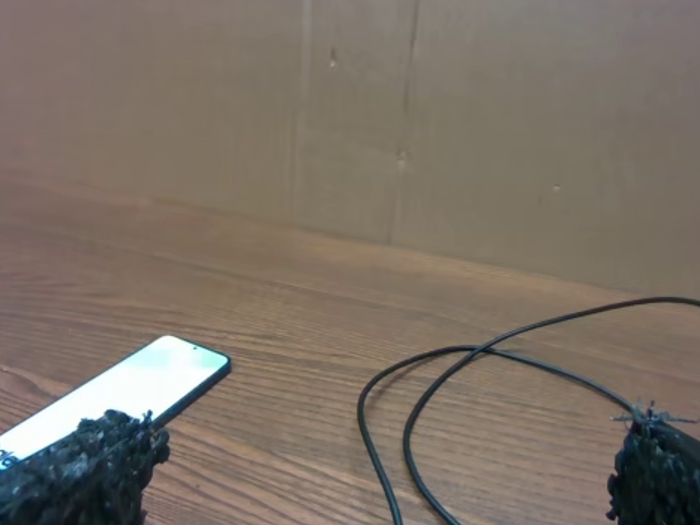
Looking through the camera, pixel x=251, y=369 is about 41cm away.
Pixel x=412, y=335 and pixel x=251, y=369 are 15cm apart.
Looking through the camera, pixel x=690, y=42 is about 46cm away.
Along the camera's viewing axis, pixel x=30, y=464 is 7cm out.
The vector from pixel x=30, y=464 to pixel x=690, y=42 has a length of 61cm.
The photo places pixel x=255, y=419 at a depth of 36cm.
